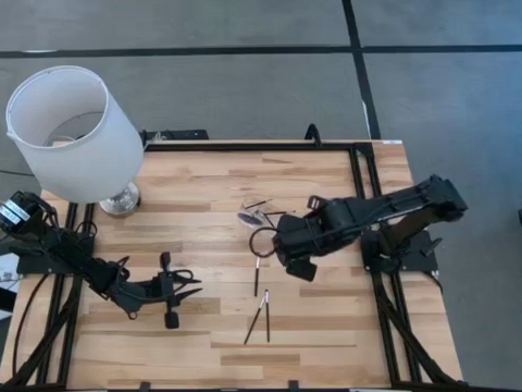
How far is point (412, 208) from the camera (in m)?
0.601
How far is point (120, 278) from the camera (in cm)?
80.1
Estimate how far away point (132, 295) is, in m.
0.745
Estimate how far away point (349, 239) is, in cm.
57.7
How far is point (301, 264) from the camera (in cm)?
74.1
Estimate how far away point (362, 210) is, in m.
0.594
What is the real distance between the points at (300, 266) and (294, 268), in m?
0.015
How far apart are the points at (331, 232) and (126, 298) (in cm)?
44.6
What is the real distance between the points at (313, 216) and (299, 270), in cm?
15.3
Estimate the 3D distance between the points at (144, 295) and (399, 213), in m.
0.578
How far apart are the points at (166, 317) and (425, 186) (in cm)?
61.8
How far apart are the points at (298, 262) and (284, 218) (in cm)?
10.0
